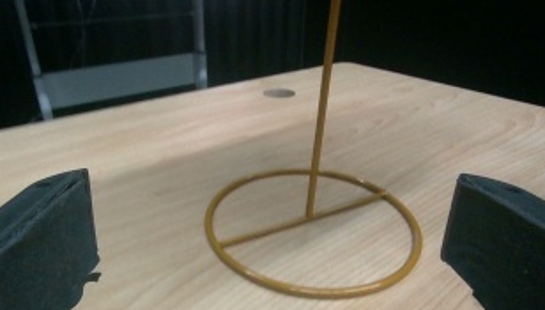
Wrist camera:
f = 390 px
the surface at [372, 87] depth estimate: 25 in
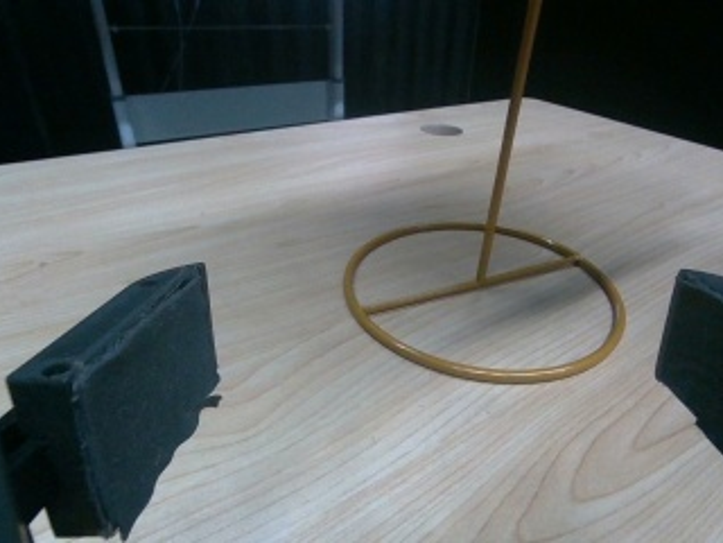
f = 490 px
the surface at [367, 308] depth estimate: 10 in
